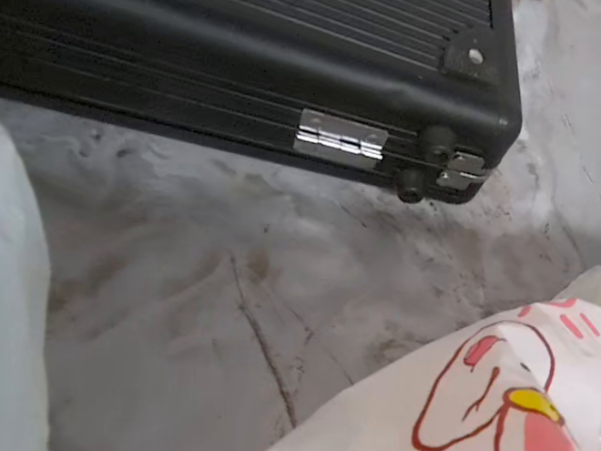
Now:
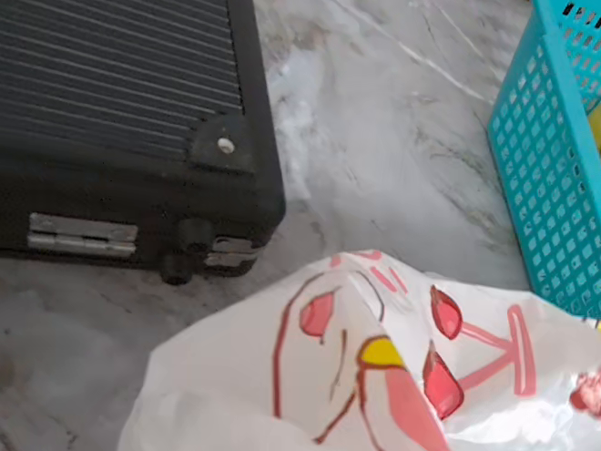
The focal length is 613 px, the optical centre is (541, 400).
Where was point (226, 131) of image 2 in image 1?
[476, 43]
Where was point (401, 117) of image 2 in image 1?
out of view
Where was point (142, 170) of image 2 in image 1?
[402, 71]
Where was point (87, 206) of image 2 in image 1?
[352, 104]
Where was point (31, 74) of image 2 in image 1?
out of view
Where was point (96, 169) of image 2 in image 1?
[364, 65]
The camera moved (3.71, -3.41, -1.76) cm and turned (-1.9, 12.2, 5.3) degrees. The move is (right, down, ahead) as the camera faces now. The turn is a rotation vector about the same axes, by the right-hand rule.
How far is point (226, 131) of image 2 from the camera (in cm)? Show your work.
Match in image 1: (476, 43)
Lens distortion: small, but non-square pixels can throw off triangulation
Depth ≈ 24.3 cm
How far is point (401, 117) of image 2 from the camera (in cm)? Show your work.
Match in image 1: out of view, so can't triangulate
Depth ≈ 38.8 cm
